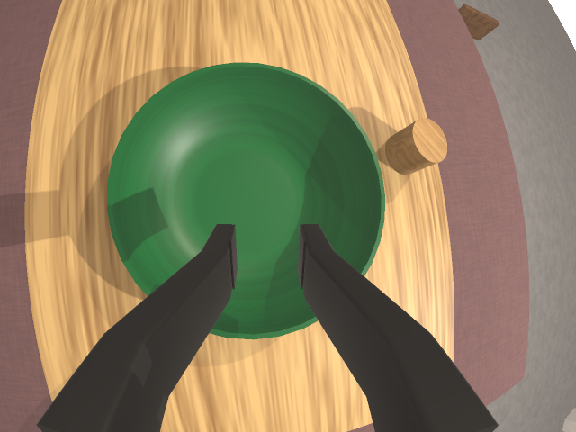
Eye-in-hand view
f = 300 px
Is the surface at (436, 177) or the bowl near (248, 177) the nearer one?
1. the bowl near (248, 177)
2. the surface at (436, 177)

1.

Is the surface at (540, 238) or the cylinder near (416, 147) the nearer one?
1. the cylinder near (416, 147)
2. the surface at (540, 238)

1.

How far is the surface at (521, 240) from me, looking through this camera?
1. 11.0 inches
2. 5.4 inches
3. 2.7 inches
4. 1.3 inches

1.

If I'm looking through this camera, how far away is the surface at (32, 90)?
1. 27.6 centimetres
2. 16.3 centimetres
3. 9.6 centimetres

2.

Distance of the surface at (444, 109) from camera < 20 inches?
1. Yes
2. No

1.

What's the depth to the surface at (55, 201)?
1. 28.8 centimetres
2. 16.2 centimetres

2.

